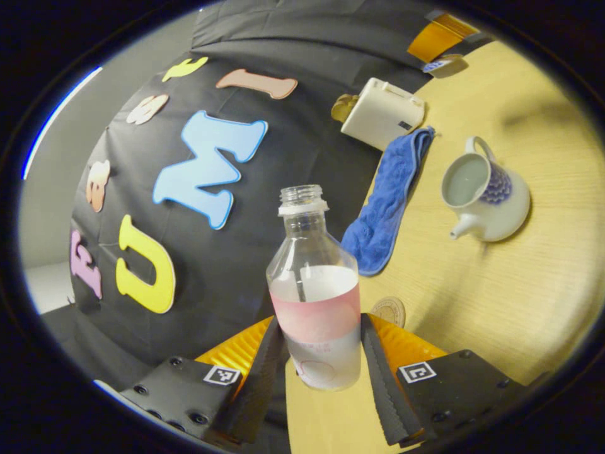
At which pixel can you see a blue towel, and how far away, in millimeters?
(392, 202), 382 millimeters

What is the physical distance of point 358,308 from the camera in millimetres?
111

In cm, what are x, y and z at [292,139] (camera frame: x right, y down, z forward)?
(-3.6, -31.4, 57.8)

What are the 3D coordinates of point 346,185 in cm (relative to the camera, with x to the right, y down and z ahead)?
(13.4, -14.6, 59.0)

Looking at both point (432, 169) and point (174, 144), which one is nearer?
point (432, 169)

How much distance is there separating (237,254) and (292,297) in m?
0.494

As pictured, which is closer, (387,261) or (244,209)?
(387,261)

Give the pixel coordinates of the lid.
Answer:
[438,65]

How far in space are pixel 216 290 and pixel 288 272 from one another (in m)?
0.546

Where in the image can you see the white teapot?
[486, 195]

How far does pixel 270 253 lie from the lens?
564mm

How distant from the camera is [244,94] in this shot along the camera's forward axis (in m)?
0.576

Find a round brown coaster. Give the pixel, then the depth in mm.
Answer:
[389, 311], 256 mm

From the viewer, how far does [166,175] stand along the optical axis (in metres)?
0.541

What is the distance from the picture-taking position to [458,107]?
0.233 meters

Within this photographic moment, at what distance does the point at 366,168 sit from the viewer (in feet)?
1.962

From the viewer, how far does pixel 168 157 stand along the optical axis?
0.545m

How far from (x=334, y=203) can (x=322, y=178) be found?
0.305ft

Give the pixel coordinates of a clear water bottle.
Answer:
(313, 296)

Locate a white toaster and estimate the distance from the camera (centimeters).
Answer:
(379, 113), 40.6 centimeters

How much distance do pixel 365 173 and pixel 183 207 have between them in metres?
0.584

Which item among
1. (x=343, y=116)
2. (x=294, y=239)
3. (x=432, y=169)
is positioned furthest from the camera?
(x=343, y=116)

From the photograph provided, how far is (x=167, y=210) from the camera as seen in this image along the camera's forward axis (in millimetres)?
544
